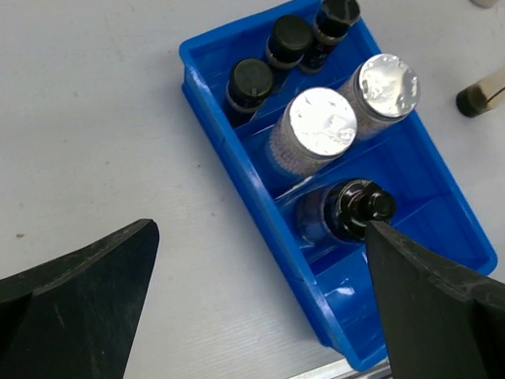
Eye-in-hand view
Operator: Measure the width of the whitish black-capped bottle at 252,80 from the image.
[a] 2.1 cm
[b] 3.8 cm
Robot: b
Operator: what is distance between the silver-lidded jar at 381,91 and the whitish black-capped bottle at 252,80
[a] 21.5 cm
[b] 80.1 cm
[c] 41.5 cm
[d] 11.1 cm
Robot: d
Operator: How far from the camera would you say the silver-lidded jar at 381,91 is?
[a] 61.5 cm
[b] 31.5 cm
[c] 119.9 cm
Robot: b
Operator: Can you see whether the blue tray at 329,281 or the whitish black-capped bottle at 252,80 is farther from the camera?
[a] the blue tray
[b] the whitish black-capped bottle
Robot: a
